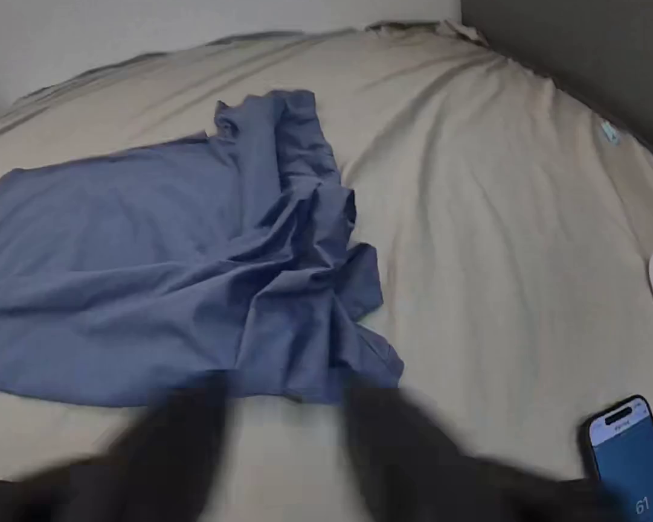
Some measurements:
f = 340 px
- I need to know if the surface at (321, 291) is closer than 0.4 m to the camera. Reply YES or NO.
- YES
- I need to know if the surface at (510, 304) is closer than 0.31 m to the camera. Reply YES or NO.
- YES
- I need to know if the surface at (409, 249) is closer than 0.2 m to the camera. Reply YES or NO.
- NO
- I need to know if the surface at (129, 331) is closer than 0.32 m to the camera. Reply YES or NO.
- YES
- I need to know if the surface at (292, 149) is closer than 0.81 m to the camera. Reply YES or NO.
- YES
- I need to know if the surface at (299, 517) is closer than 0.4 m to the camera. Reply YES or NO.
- YES
